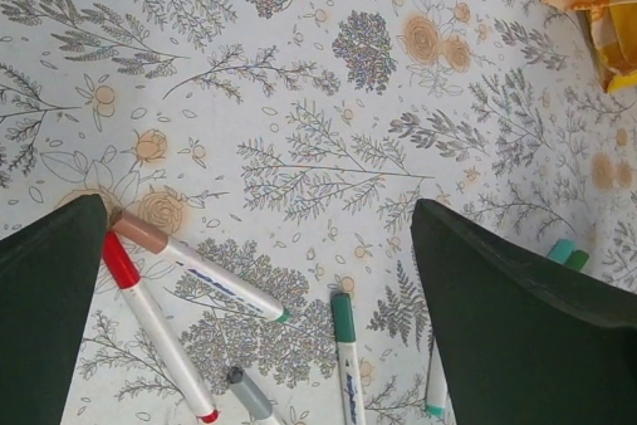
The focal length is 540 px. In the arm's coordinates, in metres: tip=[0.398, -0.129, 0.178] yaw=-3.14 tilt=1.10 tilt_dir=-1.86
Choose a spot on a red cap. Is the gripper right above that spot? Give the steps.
Red cap: at (116, 258)
Where the gripper would land: (107, 215)
Error right in the picture ≈ 0.004 m
Error up in the picture ≈ -0.023 m
Picture right, in the arm's axes = (cos(yaw), sin(yaw)) = (cos(-3.14), sin(-3.14)) = (-1.000, -0.002)
Picture up, in the arm's axes = (-sin(yaw), cos(yaw)) = (0.002, -1.000)
Move = error right × picture right + error up × picture up = 0.004 × (-1.000, -0.002) + (-0.023) × (0.002, -1.000) = (-0.004, 0.023) m
New position = tip + move = (0.398, -0.129) + (-0.004, 0.023) = (0.394, -0.106) m
Length of the move = √((-0.004)² + 0.023²) = 0.023 m
Lined up (within 0.02 m)? 0.023 ≥ 0.02, so no
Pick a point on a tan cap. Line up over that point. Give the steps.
Tan cap: at (131, 226)
Where the gripper would land: (107, 215)
Error right in the picture ≈ 0.012 m
Error up in the picture ≈ -0.007 m
Picture right, in the arm's axes = (cos(yaw), sin(yaw)) = (cos(-3.14), sin(-3.14)) = (-1.000, -0.002)
Picture up, in the arm's axes = (-sin(yaw), cos(yaw)) = (0.002, -1.000)
Move = error right × picture right + error up × picture up = 0.012 × (-1.000, -0.002) + (-0.007) × (0.002, -1.000) = (-0.012, 0.007) m
New position = tip + move = (0.398, -0.129) + (-0.012, 0.007) = (0.386, -0.122) m
Length of the move = √((-0.012)² + 0.007²) = 0.014 m
Lined up already (within 0.02 m)? 0.014 < 0.02, so yes
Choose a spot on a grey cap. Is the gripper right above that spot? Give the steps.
Grey cap: at (253, 399)
Where the gripper would land: (107, 215)
Error right in the picture ≈ 0.089 m
Error up in the picture ≈ -0.107 m
Picture right, in the arm's axes = (cos(yaw), sin(yaw)) = (cos(-3.14), sin(-3.14)) = (-1.000, -0.002)
Picture up, in the arm's axes = (-sin(yaw), cos(yaw)) = (0.002, -1.000)
Move = error right × picture right + error up × picture up = 0.089 × (-1.000, -0.002) + (-0.107) × (0.002, -1.000) = (-0.089, 0.107) m
New position = tip + move = (0.398, -0.129) + (-0.089, 0.107) = (0.309, -0.022) m
Length of the move = √((-0.089)² + 0.107²) = 0.139 m
Lined up (within 0.02 m)? 0.139 ≥ 0.02, so no
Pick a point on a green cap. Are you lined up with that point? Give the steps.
Green cap: at (342, 299)
Where the gripper would land: (107, 215)
Error right in the picture ≈ 0.153 m
Error up in the picture ≈ -0.053 m
Picture right, in the arm's axes = (cos(yaw), sin(yaw)) = (cos(-3.14), sin(-3.14)) = (-1.000, -0.002)
Picture up, in the arm's axes = (-sin(yaw), cos(yaw)) = (0.002, -1.000)
Move = error right × picture right + error up × picture up = 0.153 × (-1.000, -0.002) + (-0.053) × (0.002, -1.000) = (-0.153, 0.053) m
New position = tip + move = (0.398, -0.129) + (-0.153, 0.053) = (0.245, -0.076) m
Length of the move = √((-0.153)² + 0.053²) = 0.162 m
Lined up (within 0.02 m)? 0.162 ≥ 0.02, so no
